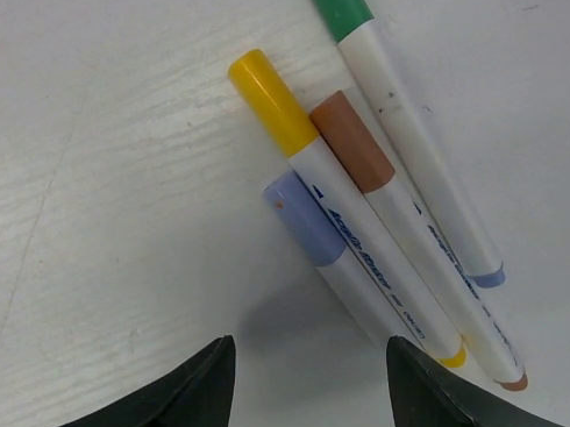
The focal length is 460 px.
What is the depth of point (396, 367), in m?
0.133
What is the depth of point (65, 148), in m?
0.139
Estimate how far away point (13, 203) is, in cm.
14.2
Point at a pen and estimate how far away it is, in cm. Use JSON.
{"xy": [342, 6], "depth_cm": 12.8}
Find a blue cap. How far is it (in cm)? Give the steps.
Position in the image: (300, 213)
Opposite edges: (276, 181), (335, 260)
Apparent size = sqrt((335 - 276)^2 + (260 - 181)^2) = 99 px
True size ≈ 3.1 cm
Depth = focal length * true size / apparent size = 460 * 3.1 / 99 = 14.4 cm
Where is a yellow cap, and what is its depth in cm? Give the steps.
Position in the image: (251, 73)
Opposite edges: (241, 58), (304, 146)
Apparent size = sqrt((304 - 241)^2 + (146 - 58)^2) = 108 px
True size ≈ 3.0 cm
Depth = focal length * true size / apparent size = 460 * 3.0 / 108 = 12.8 cm
